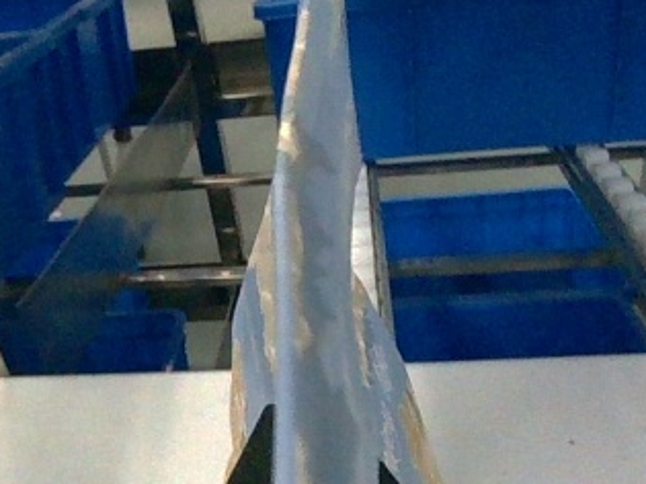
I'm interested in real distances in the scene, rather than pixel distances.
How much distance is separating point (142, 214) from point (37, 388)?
0.41 metres

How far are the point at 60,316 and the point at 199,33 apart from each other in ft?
2.04

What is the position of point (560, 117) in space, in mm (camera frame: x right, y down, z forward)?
(227, -121, 824)

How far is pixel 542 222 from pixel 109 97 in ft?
2.33

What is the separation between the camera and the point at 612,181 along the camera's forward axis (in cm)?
75.2

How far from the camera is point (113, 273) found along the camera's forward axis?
0.72 metres

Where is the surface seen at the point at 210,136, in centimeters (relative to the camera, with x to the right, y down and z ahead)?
(-16.5, -15.2, 116.8)

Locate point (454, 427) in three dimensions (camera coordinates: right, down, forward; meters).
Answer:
(0.062, 0.090, 0.408)

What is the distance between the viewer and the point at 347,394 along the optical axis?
92 millimetres

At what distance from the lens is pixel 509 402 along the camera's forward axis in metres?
0.42

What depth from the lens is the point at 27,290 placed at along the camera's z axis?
518 mm

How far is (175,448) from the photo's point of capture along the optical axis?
41.0 centimetres

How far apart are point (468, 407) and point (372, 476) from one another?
0.34m

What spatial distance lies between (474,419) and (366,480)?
340 mm

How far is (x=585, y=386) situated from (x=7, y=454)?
0.30 metres

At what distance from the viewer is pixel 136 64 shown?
1109mm

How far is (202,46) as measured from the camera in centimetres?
110.2

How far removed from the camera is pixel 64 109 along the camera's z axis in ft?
2.73
